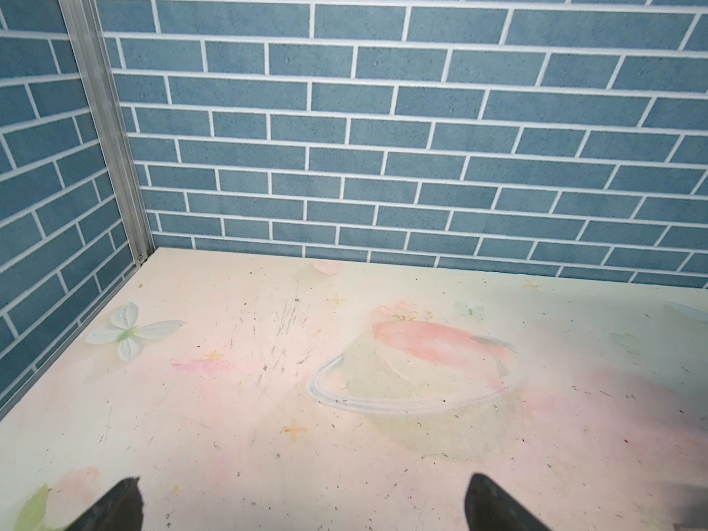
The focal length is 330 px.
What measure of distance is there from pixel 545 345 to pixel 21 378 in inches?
26.04

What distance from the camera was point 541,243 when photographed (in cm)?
61.7

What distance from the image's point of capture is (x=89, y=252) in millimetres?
445

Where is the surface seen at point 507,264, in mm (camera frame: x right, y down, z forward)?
(262, 3, 632)

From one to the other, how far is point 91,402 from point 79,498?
3.65 inches

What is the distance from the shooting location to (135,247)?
0.538m

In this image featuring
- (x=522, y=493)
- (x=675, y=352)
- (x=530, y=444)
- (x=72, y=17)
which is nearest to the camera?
(x=522, y=493)

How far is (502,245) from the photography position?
0.614 meters

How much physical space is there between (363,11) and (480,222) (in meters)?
0.339

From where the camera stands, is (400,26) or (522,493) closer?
(522,493)

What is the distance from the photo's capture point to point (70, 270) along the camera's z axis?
16.25 inches

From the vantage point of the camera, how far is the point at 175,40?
0.443m

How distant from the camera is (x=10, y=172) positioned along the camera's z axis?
330 mm

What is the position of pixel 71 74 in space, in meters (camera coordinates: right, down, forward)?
(-0.384, -0.245, 0.412)

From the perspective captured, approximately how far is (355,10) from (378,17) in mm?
31

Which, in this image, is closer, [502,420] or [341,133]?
[502,420]

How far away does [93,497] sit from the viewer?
218 mm

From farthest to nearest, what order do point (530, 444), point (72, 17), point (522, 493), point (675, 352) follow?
point (675, 352), point (72, 17), point (530, 444), point (522, 493)

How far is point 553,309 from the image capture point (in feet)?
1.744

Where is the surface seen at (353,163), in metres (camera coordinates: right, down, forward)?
(-0.007, -0.147, 0.534)

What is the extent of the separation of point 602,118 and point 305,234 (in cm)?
45.0

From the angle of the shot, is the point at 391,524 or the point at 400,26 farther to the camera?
the point at 400,26

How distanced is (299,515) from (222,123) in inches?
19.24
